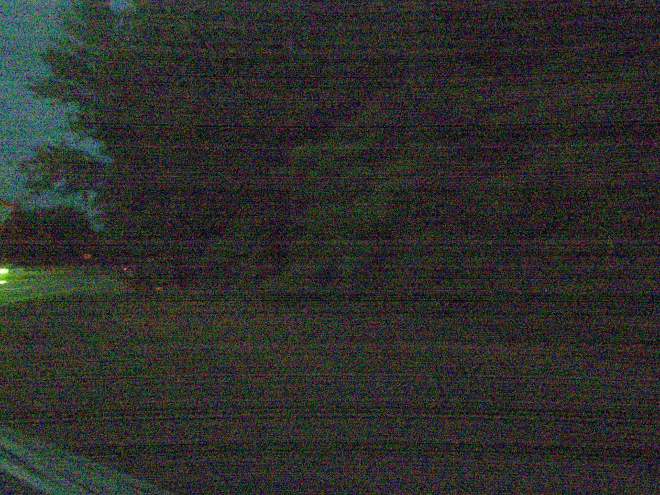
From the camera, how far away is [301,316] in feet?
30.6

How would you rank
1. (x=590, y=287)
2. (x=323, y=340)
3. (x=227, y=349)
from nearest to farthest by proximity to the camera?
(x=590, y=287), (x=323, y=340), (x=227, y=349)

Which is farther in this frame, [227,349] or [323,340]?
[227,349]

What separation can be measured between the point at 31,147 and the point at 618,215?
73.1 feet

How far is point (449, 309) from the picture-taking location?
766cm

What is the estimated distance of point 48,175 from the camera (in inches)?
777

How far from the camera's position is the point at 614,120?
222 inches

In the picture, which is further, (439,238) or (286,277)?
(286,277)

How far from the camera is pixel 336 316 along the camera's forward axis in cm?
908

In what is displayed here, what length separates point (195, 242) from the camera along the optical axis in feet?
46.9

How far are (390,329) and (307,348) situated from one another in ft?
4.36

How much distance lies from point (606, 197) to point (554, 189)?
2.32 feet

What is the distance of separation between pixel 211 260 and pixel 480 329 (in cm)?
707

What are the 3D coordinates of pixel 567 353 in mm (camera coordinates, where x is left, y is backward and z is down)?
(-2865, -6196, 1232)

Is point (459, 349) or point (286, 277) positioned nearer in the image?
point (459, 349)

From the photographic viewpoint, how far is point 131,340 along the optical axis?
10.5 meters

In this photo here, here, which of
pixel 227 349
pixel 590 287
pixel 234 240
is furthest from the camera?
pixel 234 240

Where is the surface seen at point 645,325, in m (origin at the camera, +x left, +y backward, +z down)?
(-3.39, -5.54, 0.80)

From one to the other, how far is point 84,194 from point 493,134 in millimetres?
19516

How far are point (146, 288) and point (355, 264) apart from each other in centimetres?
992

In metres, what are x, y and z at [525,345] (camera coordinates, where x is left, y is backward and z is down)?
(-2.53, -6.63, 1.23)

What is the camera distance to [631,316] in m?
5.65

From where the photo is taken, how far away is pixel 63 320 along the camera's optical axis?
1464 centimetres
